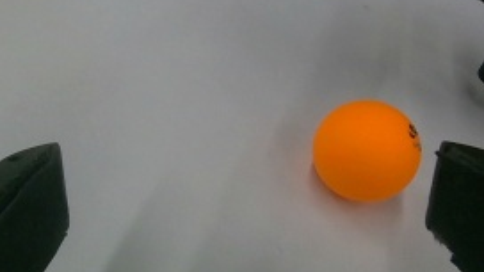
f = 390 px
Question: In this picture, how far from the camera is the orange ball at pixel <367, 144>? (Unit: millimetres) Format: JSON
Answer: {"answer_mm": 139}

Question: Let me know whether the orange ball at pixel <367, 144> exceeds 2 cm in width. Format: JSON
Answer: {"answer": true}

